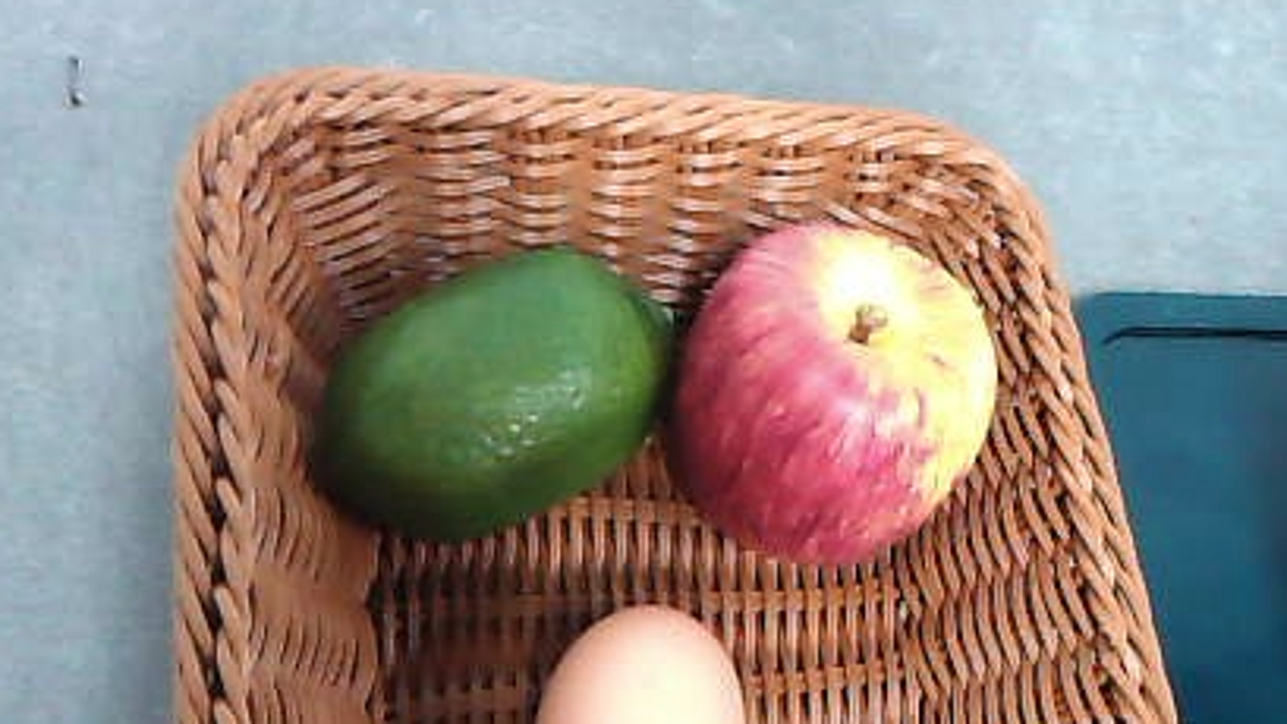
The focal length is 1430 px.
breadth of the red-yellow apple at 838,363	67 mm
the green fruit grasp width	51 mm
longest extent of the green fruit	83 mm
